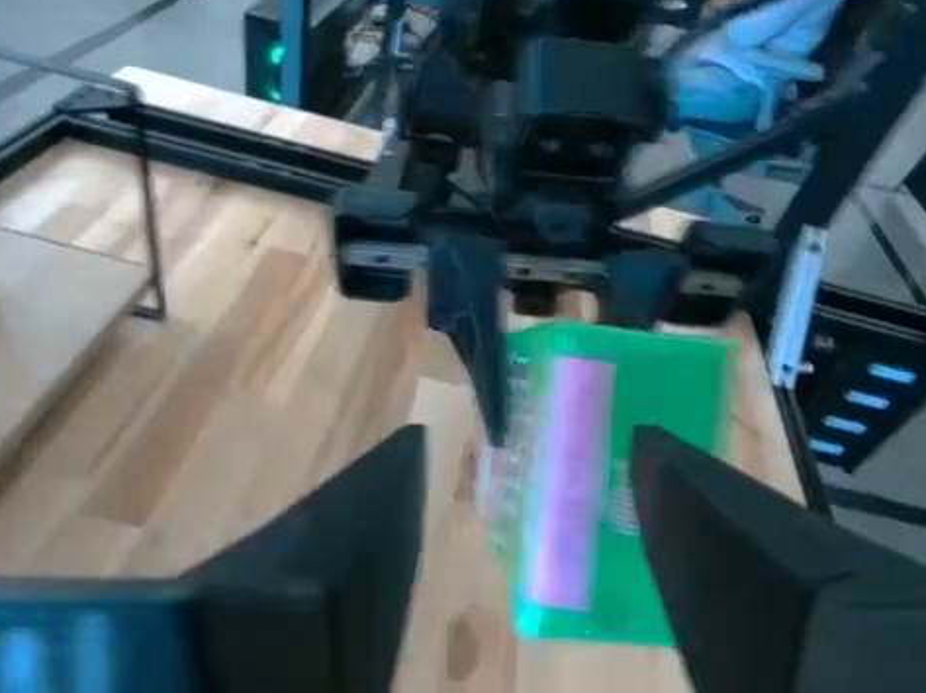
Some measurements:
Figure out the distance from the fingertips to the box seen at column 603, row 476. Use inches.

1.5 inches

